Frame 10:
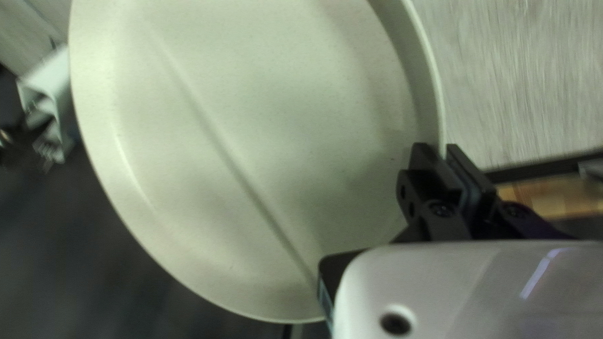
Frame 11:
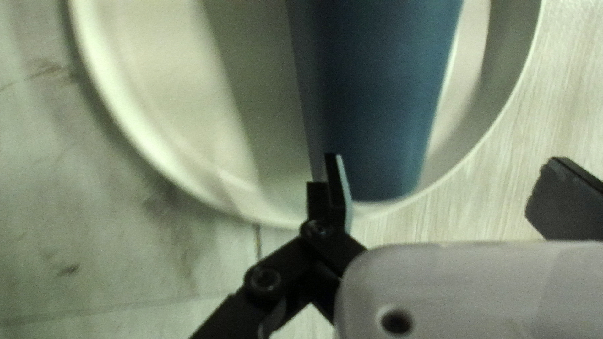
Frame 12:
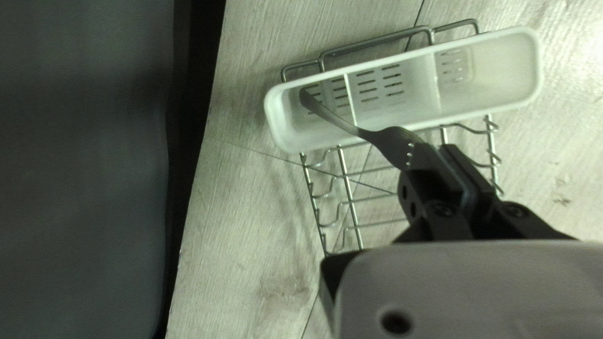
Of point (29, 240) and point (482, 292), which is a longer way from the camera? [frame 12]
Point (29, 240).
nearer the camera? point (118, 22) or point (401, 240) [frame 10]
Point (401, 240).
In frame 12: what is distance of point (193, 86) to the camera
319 millimetres.
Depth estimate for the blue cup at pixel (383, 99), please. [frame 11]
158 millimetres.
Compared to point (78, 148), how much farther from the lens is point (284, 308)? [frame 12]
134 millimetres.
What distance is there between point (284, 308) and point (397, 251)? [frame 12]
325 millimetres.
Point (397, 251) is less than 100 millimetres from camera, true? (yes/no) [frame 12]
Yes.
